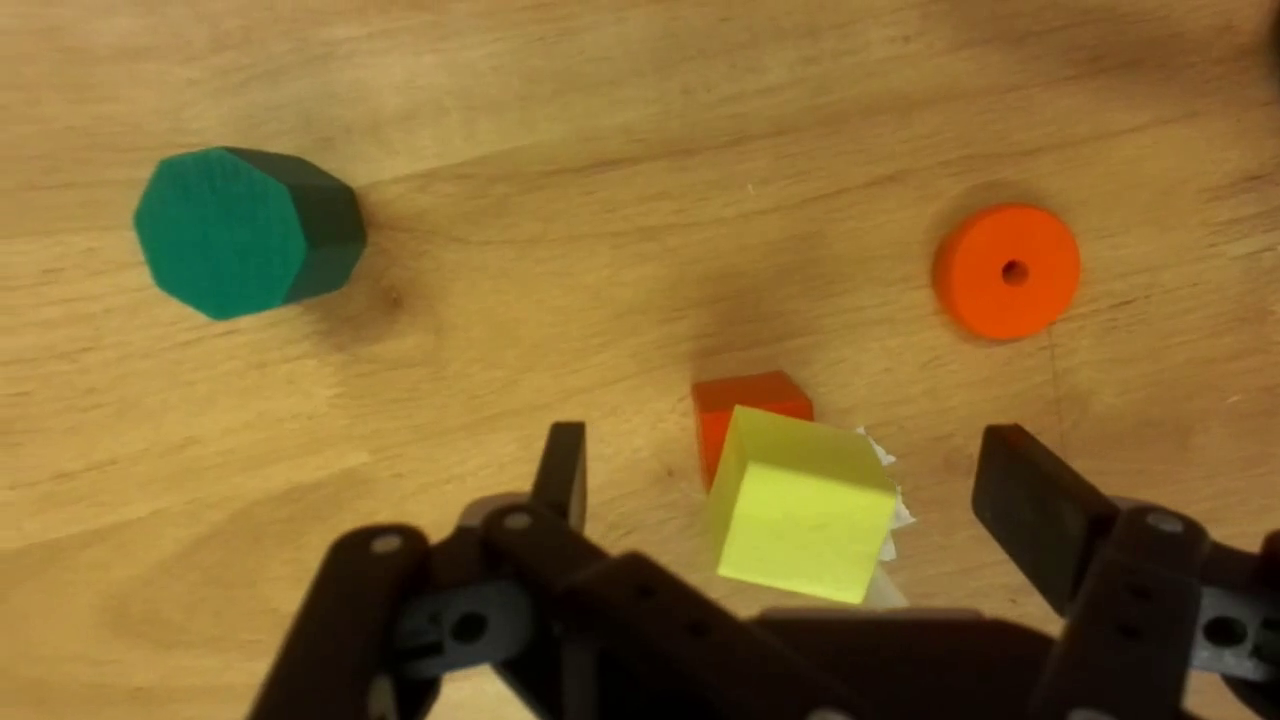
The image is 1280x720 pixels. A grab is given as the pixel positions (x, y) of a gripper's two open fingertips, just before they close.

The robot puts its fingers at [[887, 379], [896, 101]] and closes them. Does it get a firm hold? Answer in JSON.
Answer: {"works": false, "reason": "misses"}

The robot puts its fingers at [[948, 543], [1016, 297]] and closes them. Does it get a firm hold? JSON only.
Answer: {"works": false, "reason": "finger_hits_object"}

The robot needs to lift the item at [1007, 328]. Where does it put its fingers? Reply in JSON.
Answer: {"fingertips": [[970, 368], [1025, 167]]}

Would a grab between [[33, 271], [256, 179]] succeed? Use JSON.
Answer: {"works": false, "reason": "finger_hits_object"}

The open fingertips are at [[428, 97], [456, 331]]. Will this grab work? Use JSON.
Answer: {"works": false, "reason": "misses"}

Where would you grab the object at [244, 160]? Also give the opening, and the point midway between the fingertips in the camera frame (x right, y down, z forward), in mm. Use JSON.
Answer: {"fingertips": [[258, 109], [299, 342]], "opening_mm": 60, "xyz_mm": [-95, -35, 193]}

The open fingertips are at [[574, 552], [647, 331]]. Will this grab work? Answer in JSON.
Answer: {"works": false, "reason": "misses"}

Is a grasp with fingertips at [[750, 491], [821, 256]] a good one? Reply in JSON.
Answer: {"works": false, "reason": "finger_hits_object"}

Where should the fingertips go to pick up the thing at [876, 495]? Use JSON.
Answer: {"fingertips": [[651, 552], [912, 395]]}

